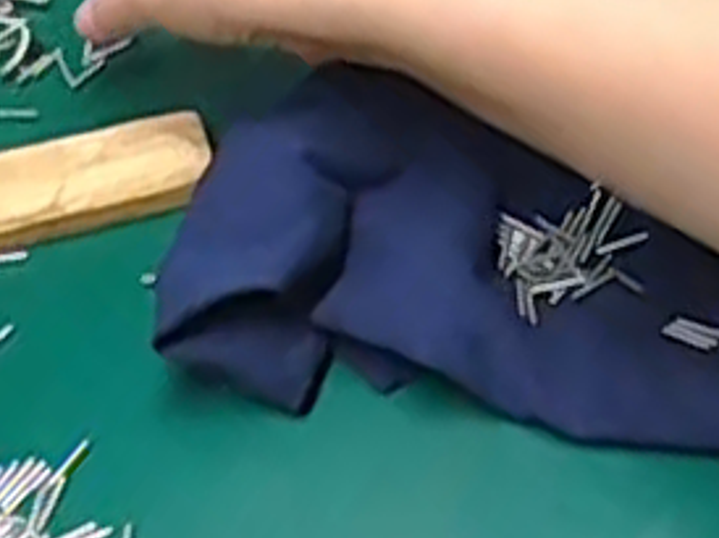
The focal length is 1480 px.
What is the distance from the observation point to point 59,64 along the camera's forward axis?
560mm

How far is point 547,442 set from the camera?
428 mm

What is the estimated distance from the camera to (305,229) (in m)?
0.434

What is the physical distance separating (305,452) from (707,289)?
12.8 centimetres

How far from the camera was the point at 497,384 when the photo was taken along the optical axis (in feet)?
1.410

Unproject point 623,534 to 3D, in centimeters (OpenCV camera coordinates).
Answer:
(7.2, 7.2, 40.5)

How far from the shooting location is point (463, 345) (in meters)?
0.430

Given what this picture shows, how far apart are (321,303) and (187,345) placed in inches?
1.67

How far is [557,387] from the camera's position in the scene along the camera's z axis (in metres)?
0.429

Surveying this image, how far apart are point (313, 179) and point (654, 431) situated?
0.405ft

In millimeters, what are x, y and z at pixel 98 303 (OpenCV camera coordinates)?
(-83, 11, 482)

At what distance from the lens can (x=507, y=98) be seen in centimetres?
40.9

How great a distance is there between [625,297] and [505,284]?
3.8 centimetres

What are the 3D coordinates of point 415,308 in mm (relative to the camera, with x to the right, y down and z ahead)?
(16, 11, 428)

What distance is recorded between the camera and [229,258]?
429 millimetres

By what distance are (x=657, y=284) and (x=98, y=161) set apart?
19.1 cm

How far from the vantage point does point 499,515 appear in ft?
1.369

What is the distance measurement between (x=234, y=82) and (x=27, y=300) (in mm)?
106
